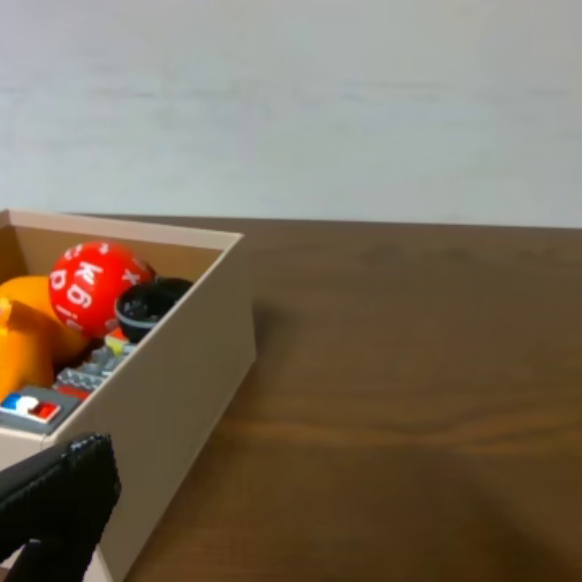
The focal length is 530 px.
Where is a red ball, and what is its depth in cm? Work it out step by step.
Pixel: (97, 269)
Opposite edges: (66, 322), (120, 248)
Span in pixels = √((120 - 66)² + (322 - 248)²) = 92 px
Actual span ≈ 5.6 cm
Distance from the camera = focal length · actual span / span in pixels = 530 · 5.6 / 92 = 32.3 cm
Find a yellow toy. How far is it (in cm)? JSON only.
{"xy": [23, 340], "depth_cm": 29.5}
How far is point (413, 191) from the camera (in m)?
0.607
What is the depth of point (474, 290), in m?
0.490
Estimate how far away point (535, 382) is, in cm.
37.8
